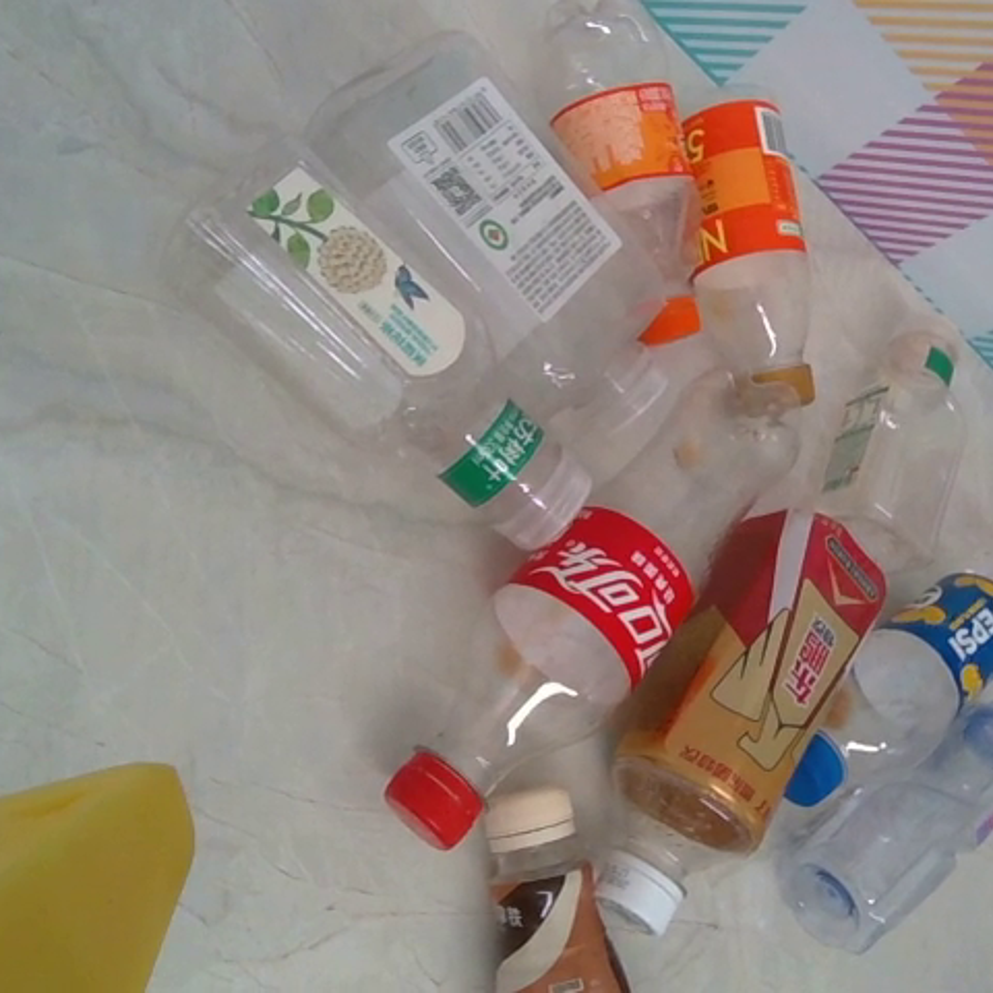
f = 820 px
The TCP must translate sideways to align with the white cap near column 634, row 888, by 1.6 cm right.
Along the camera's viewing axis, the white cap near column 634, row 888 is 28.8 cm out.
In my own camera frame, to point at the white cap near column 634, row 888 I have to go down.
